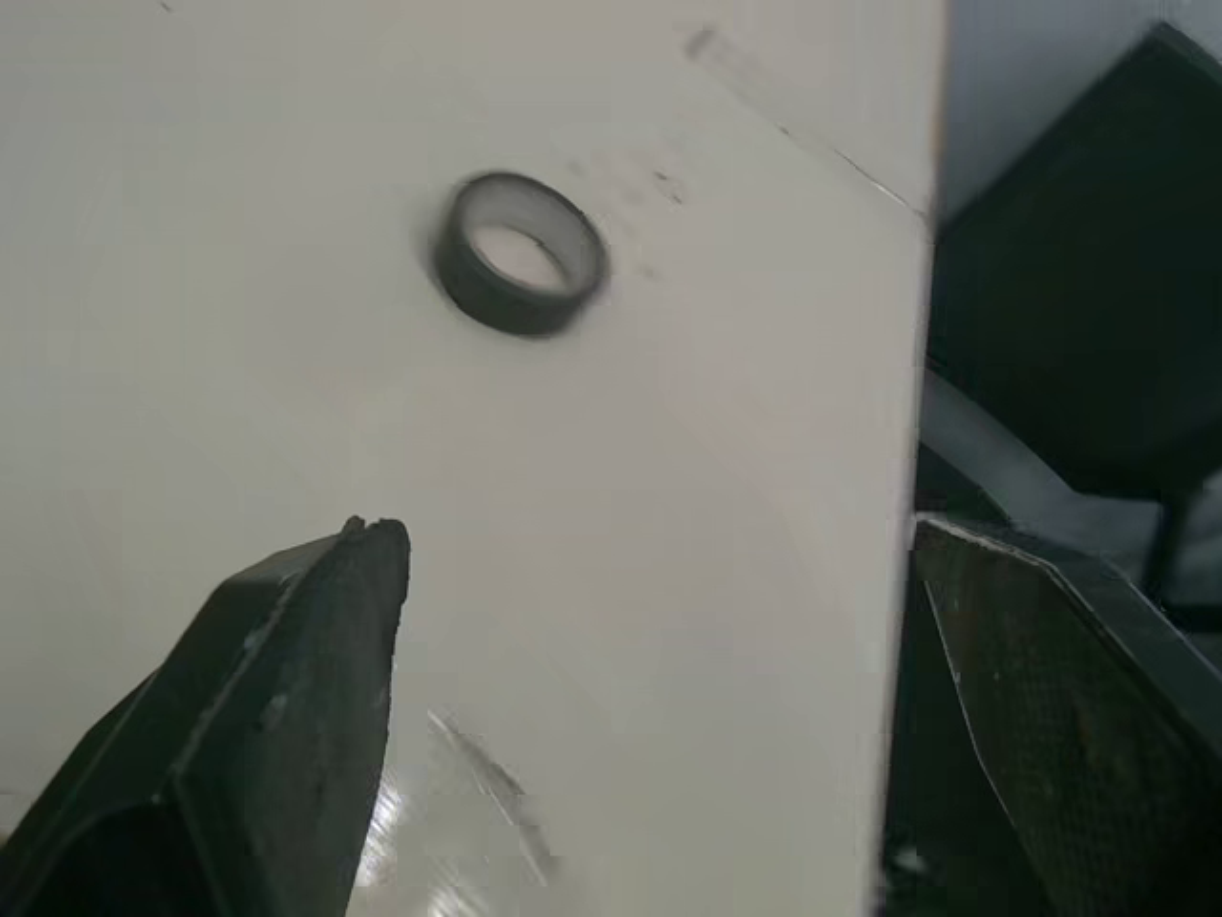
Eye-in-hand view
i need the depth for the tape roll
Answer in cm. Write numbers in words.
Twenty-three centimetres

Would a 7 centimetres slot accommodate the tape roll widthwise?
Yes

